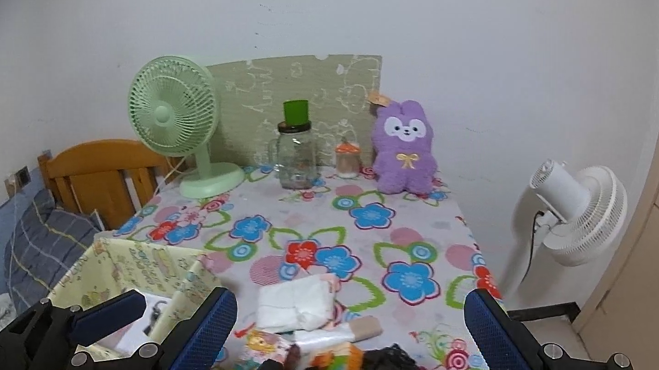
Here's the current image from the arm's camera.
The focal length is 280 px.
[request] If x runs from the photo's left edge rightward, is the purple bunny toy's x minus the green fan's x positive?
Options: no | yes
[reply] yes
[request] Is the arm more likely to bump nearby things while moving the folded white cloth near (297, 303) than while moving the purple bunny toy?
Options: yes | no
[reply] no
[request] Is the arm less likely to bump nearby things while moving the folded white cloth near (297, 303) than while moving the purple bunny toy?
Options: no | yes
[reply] yes
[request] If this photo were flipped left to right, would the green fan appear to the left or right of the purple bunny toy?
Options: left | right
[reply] right
